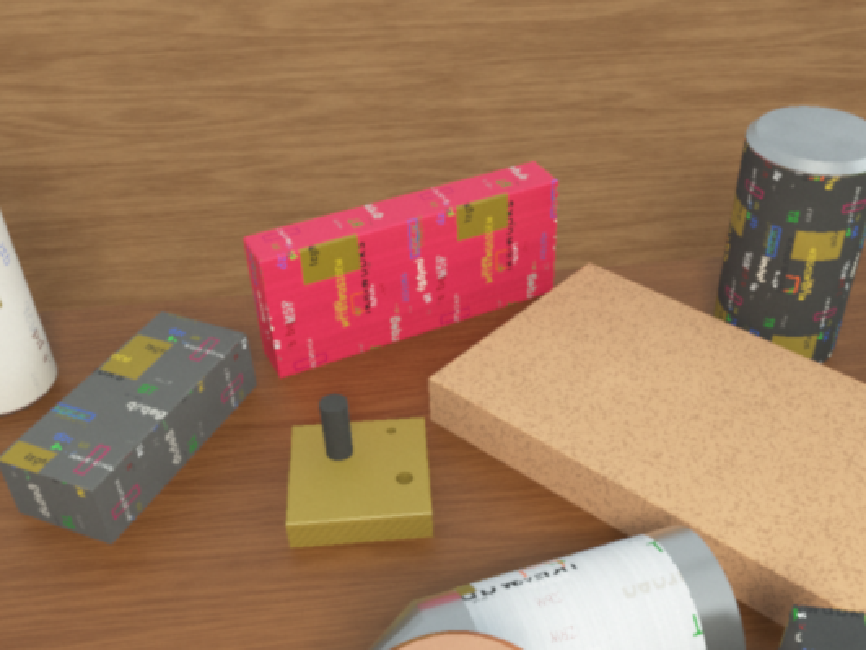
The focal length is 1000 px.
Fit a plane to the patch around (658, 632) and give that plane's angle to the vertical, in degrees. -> 50
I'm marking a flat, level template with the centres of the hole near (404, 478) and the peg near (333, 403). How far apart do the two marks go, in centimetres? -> 3.5
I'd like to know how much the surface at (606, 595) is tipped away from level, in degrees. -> 8
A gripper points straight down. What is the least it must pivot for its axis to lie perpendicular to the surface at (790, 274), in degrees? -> 90
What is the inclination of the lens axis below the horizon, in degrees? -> 37
